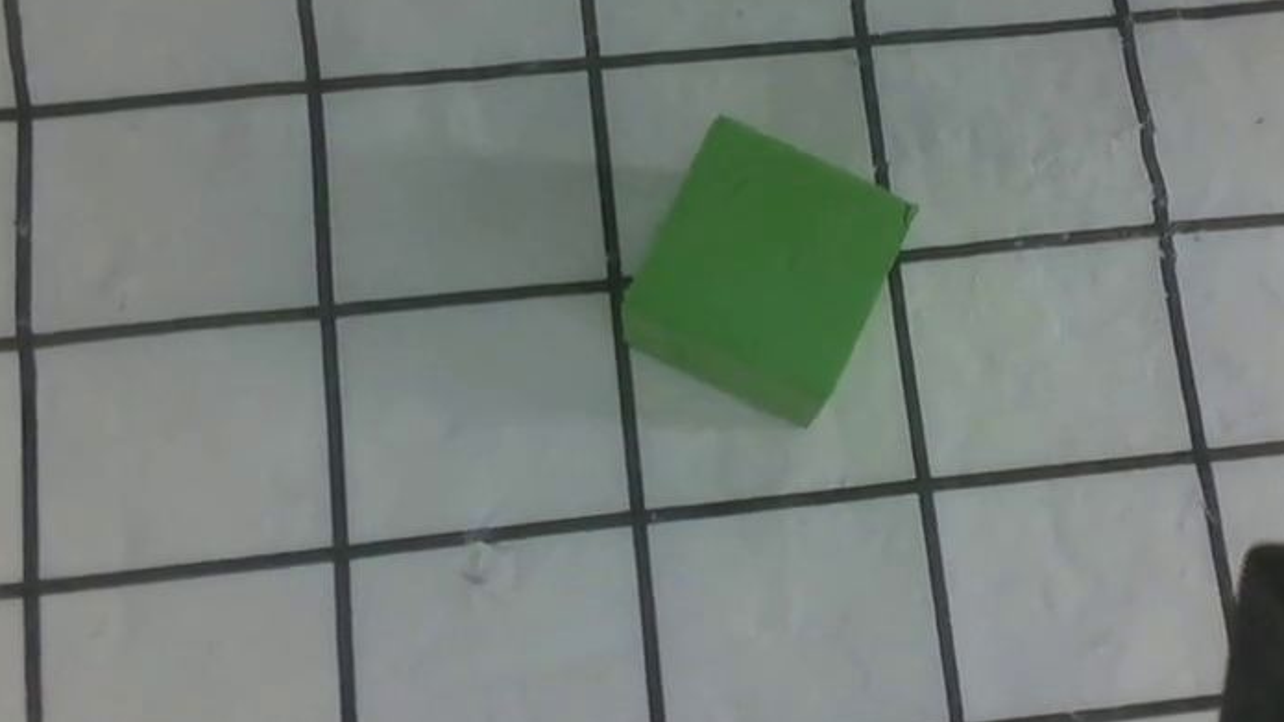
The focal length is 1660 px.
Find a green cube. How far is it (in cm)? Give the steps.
Position in the image: (771, 261)
Edge pixels: (711, 383), (817, 159)
Span in the image = sqrt((817 - 711)**2 + (383 - 159)**2) = 248 px
Real span ~ 4.0 cm
Depth = focal length * real span / span in the image = 1660 * 4.0 / 248 = 26.8 cm
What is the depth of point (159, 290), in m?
0.278
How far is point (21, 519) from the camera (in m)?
0.267
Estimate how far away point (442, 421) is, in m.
0.277
